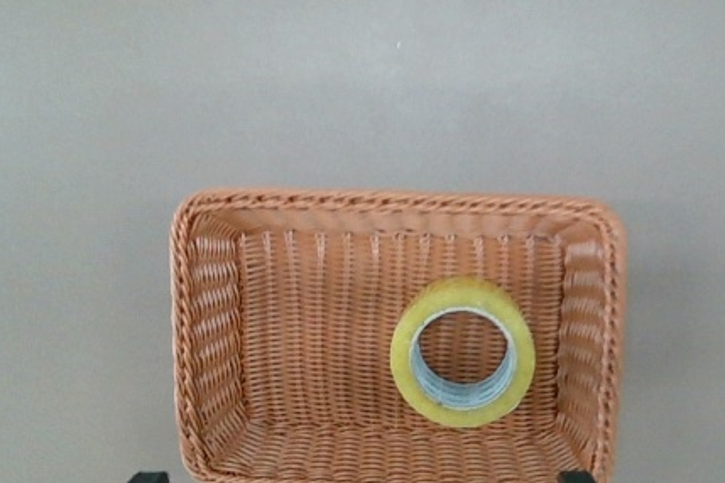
How wide is the tape, for grasping purposes, in cm? No need to be exact. Format: JSON
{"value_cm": 11}
what is distance between the tape at (453, 404) and the brown basket at (294, 282)
Measure in cm. No need to be exact. Format: JSON
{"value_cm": 17}
What depth would a depth sensor at the camera report for the brown basket, in cm? No need to be exact. Format: JSON
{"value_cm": 56}
